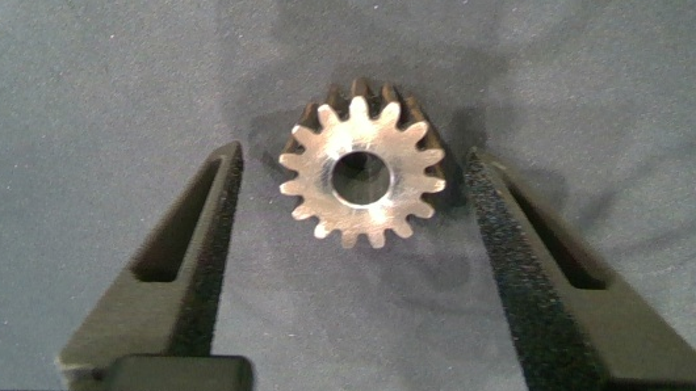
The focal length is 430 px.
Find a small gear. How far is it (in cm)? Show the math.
Position in the image: (385, 173)
Opposite edges: (295, 207), (429, 127)
Size in the image = sqrt((429 - 295)**2 + (207 - 127)**2) = 156 px
Physical size ~ 4.1 cm
Depth = focal length * physical size / size in the image = 430 * 4.1 / 156 = 11.3 cm
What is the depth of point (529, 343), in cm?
8.6
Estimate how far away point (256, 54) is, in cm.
12.5
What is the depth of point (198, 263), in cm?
8.1
